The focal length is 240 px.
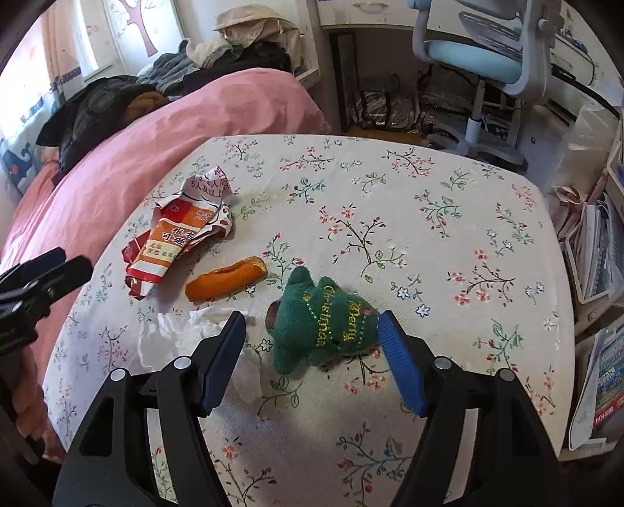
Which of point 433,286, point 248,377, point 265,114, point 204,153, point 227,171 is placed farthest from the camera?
point 265,114

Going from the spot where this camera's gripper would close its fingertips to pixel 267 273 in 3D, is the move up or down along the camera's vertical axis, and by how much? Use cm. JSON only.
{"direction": "up", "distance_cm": 2.2}

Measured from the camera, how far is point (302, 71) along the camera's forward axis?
719 mm

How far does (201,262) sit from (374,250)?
14.3cm

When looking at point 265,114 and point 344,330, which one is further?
point 265,114

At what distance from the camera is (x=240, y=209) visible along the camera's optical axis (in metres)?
0.224

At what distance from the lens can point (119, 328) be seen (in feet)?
0.526

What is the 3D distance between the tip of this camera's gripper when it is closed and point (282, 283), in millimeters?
47

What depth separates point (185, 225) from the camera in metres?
0.194

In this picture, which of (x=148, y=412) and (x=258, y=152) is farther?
(x=258, y=152)

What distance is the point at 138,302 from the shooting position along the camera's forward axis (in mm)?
175

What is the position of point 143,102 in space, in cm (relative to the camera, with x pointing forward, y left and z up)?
(53.8, 56.2, 50.8)

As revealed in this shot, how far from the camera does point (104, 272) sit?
0.204 meters

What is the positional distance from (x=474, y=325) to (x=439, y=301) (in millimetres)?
30

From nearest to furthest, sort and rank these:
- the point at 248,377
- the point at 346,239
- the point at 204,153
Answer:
1. the point at 248,377
2. the point at 346,239
3. the point at 204,153

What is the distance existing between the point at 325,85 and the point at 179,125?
739 mm

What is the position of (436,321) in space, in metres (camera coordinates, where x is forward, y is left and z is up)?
(0.133, -0.080, -0.043)

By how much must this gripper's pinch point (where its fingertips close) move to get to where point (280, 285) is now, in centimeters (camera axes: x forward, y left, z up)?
(3.9, 2.3, 1.4)

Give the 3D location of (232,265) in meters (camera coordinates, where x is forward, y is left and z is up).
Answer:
(0.168, 0.056, -0.009)

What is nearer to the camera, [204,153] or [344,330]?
[344,330]

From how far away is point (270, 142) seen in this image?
0.959ft

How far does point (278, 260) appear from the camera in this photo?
0.181 meters

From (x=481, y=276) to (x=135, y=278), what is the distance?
0.261 meters

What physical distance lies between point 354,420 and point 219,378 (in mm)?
83

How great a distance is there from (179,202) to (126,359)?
0.504 feet

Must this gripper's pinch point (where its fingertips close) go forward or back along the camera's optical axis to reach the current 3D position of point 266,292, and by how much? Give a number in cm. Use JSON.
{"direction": "forward", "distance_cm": 3.7}

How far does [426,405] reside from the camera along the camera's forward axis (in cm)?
5.2
